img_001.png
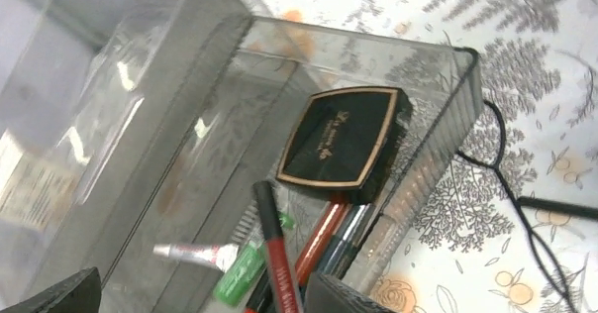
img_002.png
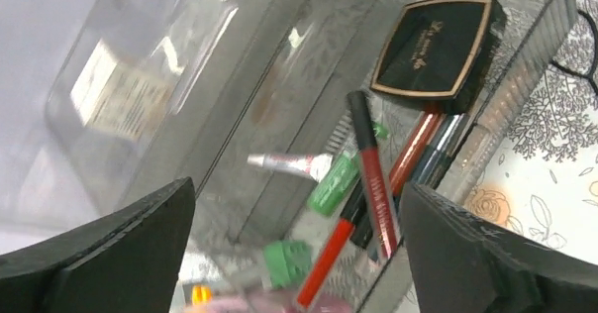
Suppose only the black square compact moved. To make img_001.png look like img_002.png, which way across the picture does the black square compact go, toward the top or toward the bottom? Toward the top
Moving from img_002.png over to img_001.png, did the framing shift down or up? Up
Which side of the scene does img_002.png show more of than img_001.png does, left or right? Left
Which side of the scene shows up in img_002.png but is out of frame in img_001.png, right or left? Left
